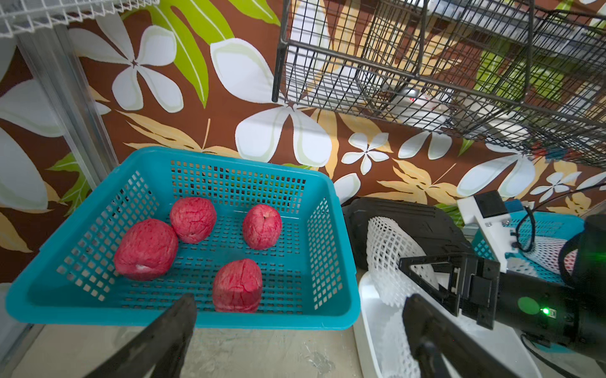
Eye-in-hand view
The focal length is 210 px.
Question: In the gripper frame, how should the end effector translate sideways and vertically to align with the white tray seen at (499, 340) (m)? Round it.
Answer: The in-plane displacement from the gripper axis to the white tray seen at (499, 340) amounts to 0.31 m to the right and 0.26 m down.

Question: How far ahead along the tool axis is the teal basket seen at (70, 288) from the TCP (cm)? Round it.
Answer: Around 10 cm to go.

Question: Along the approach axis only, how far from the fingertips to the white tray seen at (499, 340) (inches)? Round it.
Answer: 5 in from the fingertips.

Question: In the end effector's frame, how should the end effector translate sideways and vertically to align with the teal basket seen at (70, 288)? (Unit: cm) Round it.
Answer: Move the gripper 26 cm to the left and 11 cm down.

